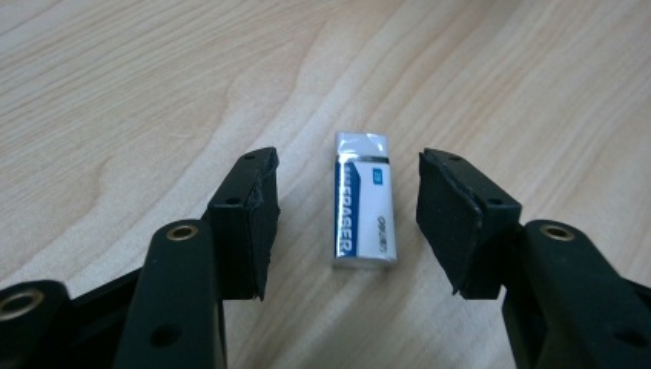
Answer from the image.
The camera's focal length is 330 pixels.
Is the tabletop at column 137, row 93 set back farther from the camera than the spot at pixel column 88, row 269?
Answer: yes
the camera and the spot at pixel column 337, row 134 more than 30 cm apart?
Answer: no
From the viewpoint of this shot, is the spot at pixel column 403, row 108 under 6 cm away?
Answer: no
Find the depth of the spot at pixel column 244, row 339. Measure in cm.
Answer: It's roughly 9 cm from the lens.
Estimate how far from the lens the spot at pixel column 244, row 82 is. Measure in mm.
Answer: It's about 132 mm away.
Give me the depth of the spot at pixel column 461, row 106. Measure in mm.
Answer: It's 135 mm away.
